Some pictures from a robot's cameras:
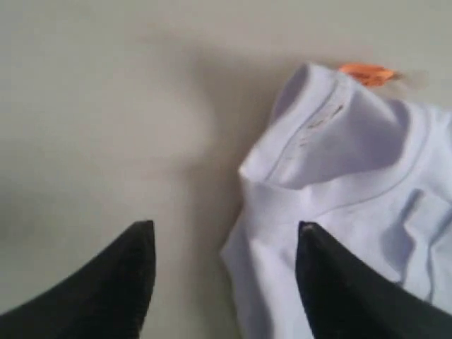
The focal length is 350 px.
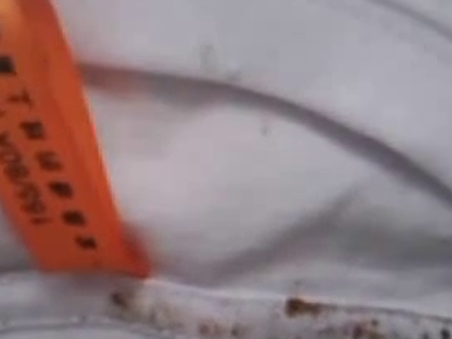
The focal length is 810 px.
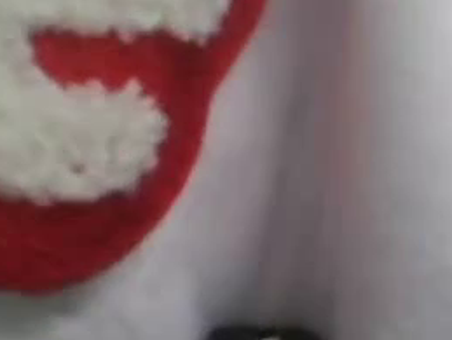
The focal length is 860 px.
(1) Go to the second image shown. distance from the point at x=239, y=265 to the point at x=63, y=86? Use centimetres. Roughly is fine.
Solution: They're about 4 cm apart.
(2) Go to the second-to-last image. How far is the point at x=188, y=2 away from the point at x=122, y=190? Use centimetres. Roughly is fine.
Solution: About 3 cm.
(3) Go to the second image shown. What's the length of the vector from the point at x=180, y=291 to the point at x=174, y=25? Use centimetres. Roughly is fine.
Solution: approx 4 cm
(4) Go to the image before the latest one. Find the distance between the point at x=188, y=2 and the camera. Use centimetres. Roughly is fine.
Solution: The depth is 11 cm.
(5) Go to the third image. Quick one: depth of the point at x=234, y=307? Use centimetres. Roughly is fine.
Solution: Looks like 12 cm.
